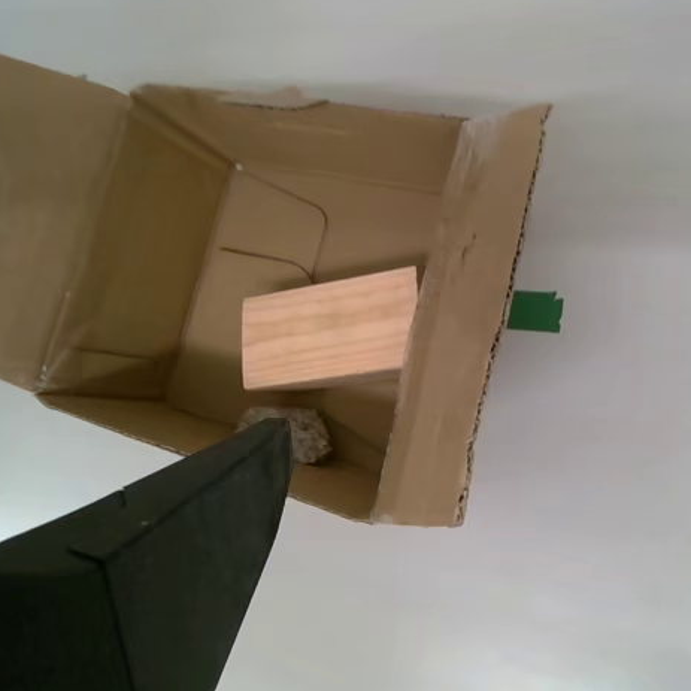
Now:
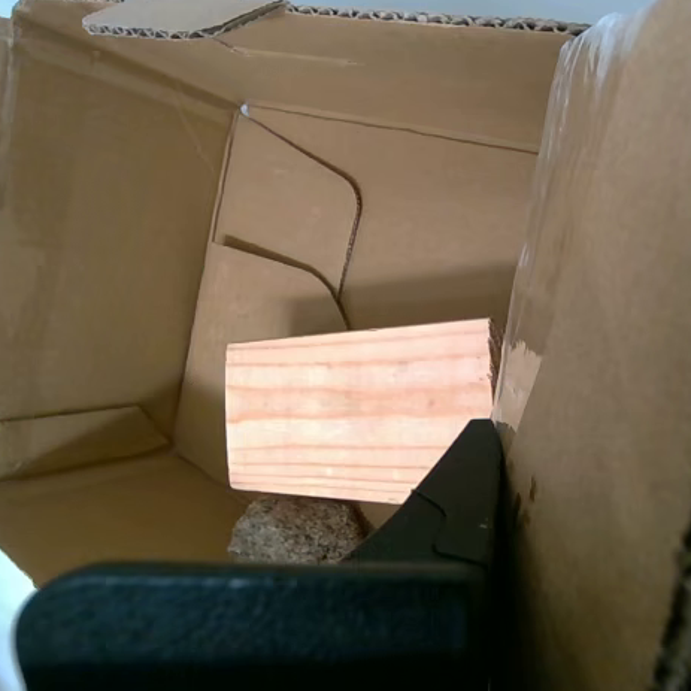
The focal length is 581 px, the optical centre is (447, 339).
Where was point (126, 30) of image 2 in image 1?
[250, 105]
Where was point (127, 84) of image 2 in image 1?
[178, 140]
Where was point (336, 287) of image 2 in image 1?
[310, 271]
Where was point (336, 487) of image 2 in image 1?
[323, 370]
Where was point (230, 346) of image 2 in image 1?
[246, 300]
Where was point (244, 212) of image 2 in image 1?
[237, 231]
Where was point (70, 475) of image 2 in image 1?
[104, 400]
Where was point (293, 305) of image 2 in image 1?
[278, 284]
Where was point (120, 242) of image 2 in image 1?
[157, 239]
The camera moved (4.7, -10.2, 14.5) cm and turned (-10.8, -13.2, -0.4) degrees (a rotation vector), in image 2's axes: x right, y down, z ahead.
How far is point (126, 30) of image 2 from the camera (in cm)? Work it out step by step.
Match in image 1: (250, 105)
Lens distortion: small
With the camera's turn undone = (250, 105) rotated by (10.8, 13.2, 0.4) degrees = (381, -19)
Shift in x = 381 - 126 = 255 px
Pixels from centre = 381 - 447 = -66 px
Depth = (focal length × move right - pixels from centre × move ahead) / shift = (581 × 4.7 - (-66) × 14.5) / 255 = (2730.7 - (-957)) / 255 = 3687.7 / 255 = 14.5 cm
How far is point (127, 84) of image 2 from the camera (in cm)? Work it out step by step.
Match in image 1: (178, 140)
Lens distortion: small
With the camera's turn undone = (178, 140) rotated by (10.8, 13.2, 0.4) degrees = (314, 27)
Shift in x = 314 - 127 = 187 px
Pixels from centre = 314 - 447 = -133 px
Depth = (focal length × move right - pixels from centre × move ahead) / shift = (581 × 4.7 - (-133) × 14.5) / 187 = (2730.7 - (-1928.5)) / 187 = 4659.2 / 187 = 24.9 cm
